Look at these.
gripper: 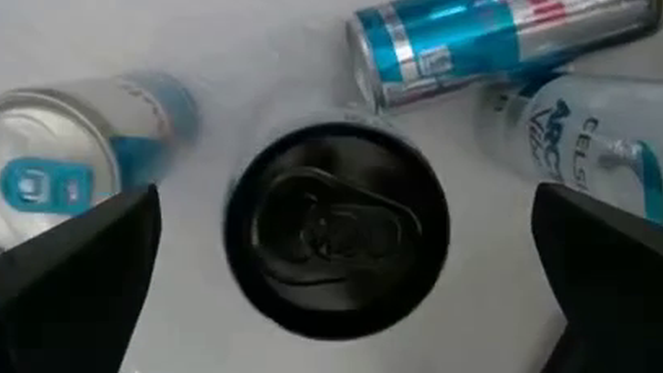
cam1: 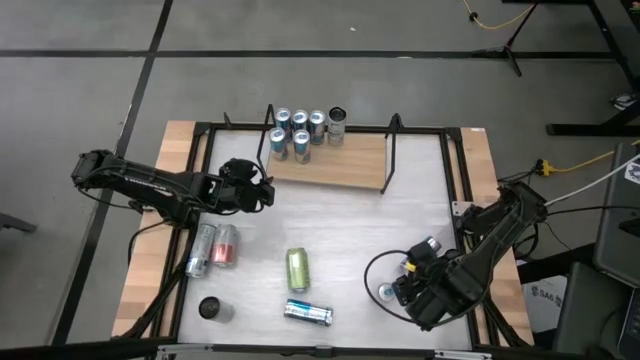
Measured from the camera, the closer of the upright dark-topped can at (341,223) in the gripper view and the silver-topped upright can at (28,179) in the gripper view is the upright dark-topped can.
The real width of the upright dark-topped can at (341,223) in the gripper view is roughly 5.4 cm.
